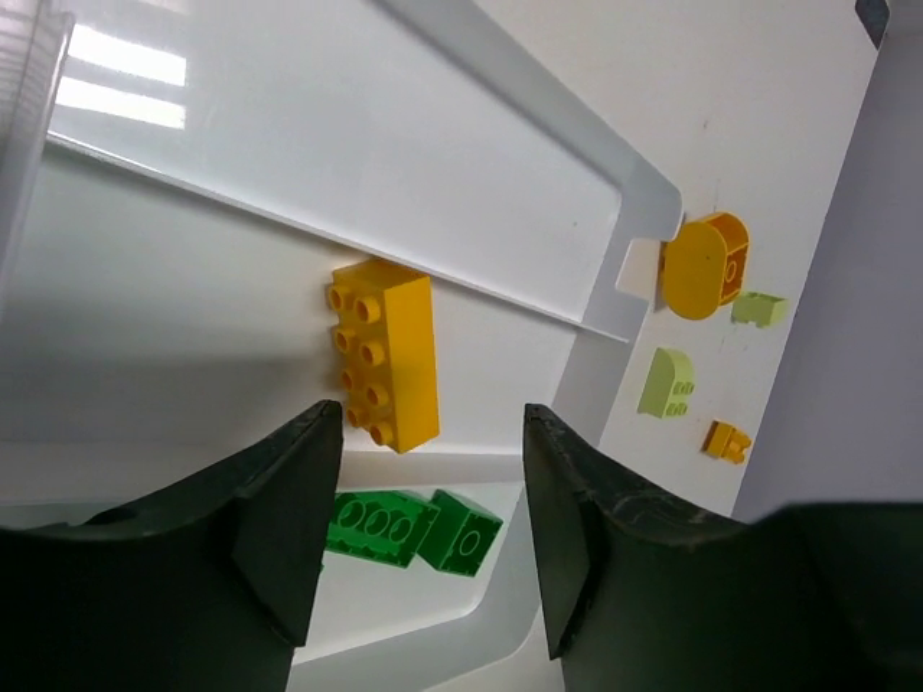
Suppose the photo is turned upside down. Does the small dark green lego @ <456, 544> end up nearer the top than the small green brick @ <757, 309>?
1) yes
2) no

1)

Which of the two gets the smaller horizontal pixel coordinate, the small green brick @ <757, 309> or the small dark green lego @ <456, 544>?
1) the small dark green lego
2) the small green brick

1)

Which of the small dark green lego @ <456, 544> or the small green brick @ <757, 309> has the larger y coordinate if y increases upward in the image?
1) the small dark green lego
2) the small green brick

2)

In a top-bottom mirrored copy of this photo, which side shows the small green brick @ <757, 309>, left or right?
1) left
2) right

2)

